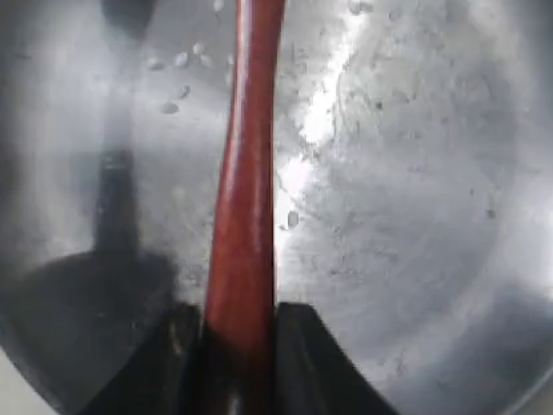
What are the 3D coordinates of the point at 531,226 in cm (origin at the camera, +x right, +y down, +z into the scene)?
(8.1, 0.6, 21.6)

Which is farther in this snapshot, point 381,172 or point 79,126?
point 381,172

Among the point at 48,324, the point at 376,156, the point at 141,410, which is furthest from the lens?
the point at 376,156

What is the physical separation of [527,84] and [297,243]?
89 millimetres

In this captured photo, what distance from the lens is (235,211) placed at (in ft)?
0.344

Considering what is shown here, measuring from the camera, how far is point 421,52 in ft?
0.688

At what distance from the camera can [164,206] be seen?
19.4cm

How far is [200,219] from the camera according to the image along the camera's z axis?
7.75 inches

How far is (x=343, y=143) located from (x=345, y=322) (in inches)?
2.19

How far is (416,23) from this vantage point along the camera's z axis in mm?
208

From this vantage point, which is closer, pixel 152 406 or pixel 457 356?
pixel 152 406

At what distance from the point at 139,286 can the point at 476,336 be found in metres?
0.107

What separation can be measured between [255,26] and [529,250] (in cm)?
14.4

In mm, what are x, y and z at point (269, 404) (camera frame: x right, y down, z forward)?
(-1, 31, 104)

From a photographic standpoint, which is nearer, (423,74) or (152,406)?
(152,406)

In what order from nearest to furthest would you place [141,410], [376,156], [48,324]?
1. [141,410]
2. [48,324]
3. [376,156]

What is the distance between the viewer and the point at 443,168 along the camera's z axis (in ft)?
0.699

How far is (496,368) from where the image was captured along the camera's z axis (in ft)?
0.699

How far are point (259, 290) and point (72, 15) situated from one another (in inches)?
4.60

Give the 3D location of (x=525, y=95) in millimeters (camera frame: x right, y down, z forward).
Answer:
(79, -36, 213)

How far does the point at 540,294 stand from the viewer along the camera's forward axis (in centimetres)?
21.6

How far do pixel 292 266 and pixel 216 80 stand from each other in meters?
0.061

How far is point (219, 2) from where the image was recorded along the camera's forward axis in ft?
0.638
